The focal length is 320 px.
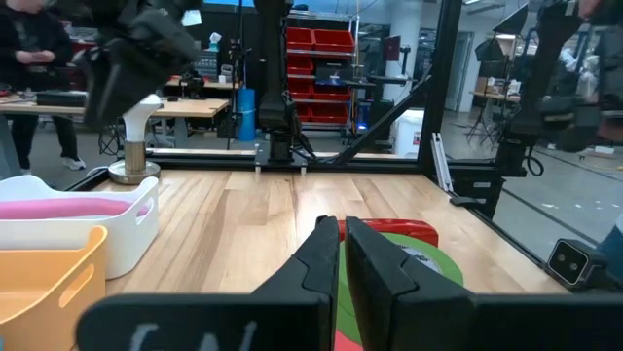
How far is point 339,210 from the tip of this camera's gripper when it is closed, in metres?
0.465

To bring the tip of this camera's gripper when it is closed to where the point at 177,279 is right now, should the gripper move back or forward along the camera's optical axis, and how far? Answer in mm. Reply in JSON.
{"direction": "forward", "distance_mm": 259}

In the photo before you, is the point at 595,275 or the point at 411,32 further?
the point at 411,32

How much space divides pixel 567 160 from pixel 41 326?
5006mm

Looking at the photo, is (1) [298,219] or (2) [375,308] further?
(1) [298,219]

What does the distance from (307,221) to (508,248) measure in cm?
31.4

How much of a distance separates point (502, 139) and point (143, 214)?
83.5 cm

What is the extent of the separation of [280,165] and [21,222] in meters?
0.490

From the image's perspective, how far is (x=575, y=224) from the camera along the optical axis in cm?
231.4

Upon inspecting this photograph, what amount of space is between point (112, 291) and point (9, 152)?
2.692m

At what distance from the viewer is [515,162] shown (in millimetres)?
814

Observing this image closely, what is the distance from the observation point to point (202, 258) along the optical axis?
0.409 meters

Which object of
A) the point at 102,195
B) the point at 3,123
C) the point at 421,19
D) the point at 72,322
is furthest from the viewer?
the point at 421,19

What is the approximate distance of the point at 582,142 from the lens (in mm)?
613

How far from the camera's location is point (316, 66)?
4.008m

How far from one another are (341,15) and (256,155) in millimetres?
3727

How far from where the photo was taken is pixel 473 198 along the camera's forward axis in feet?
2.668

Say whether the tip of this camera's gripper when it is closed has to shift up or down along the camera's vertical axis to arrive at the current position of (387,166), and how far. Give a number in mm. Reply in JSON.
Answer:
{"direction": "up", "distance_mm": 49}

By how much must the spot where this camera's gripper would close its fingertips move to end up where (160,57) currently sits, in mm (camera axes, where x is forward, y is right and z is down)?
(203, -164, -140)

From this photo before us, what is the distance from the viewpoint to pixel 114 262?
0.351 m

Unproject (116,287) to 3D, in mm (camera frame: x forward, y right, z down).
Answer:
(349, -222, 122)

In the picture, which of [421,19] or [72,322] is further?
[421,19]

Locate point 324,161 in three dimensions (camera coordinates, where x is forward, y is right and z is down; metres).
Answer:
(0.779, 0.026, -0.041)

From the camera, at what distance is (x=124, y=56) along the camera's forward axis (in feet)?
0.976

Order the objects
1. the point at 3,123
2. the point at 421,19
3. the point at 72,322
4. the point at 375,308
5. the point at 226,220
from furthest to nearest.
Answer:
the point at 421,19 → the point at 3,123 → the point at 226,220 → the point at 72,322 → the point at 375,308

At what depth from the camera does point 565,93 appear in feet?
2.155

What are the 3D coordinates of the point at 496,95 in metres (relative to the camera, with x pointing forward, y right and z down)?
(3.813, 2.228, -1.012)
